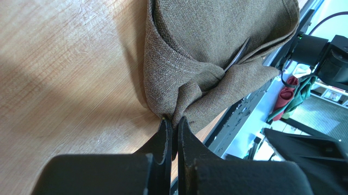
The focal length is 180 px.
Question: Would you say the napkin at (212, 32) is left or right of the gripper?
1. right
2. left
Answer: 1. right

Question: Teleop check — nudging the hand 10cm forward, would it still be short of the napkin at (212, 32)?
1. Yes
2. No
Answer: 2. No

